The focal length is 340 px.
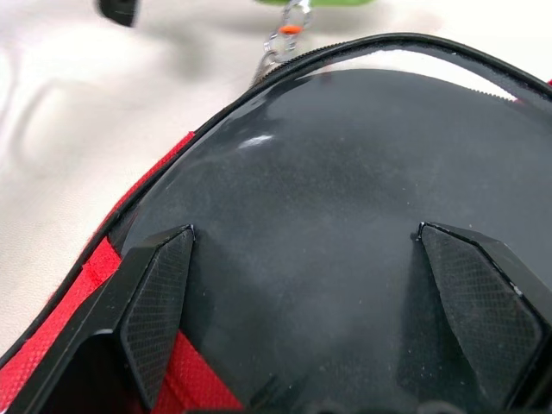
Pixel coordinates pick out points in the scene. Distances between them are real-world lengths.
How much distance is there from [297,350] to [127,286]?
47 millimetres

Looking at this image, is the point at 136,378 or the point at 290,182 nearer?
the point at 136,378

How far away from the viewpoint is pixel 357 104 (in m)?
0.13

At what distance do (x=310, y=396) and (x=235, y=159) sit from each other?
0.07 meters

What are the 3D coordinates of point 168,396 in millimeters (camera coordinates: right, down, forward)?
(-24, 44, 78)

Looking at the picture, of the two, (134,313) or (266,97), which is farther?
(266,97)

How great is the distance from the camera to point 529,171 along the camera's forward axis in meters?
0.11

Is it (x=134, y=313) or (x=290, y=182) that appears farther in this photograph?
(x=290, y=182)

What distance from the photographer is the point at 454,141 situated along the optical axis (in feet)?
0.39

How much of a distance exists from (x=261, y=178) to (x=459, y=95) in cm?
8.3

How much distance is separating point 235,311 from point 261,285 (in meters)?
0.01

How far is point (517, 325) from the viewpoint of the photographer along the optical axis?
0.06m

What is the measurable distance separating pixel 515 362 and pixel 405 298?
0.03m

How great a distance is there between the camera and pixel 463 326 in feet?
0.25

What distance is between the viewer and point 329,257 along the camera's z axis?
10.1cm

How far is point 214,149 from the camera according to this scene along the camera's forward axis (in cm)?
12.1

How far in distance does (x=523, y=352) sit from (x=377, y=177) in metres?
0.06

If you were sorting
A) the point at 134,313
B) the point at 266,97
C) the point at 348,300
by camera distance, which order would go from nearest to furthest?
the point at 134,313, the point at 348,300, the point at 266,97

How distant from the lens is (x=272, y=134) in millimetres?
123

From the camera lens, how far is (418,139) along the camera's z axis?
0.388 feet

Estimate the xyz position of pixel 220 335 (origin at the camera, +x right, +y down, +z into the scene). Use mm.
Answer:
(-14, 35, 91)

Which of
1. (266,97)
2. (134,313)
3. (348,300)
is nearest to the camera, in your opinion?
(134,313)

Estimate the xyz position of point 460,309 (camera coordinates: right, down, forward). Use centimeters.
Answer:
(4.4, 2.4, 7.9)
